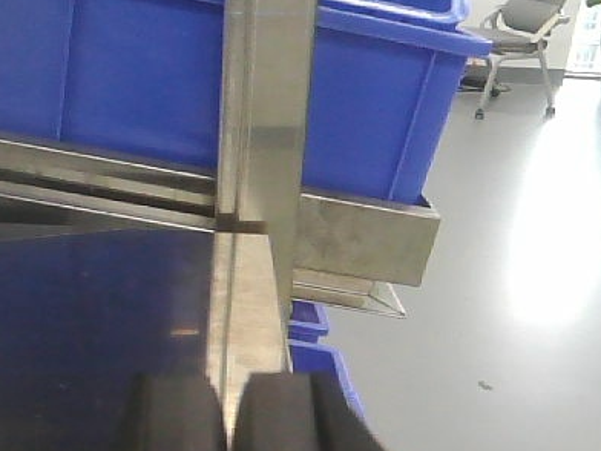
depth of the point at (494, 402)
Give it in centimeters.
179.8 cm from the camera.
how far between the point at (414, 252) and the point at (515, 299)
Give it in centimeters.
Just about 175.0 cm.
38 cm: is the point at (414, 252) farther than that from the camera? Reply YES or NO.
YES.
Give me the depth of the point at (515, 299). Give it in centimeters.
Approximately 230.2 cm.
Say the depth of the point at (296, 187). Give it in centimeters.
Close to 56.2 cm.
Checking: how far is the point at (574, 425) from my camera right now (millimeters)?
That's 1746 mm.
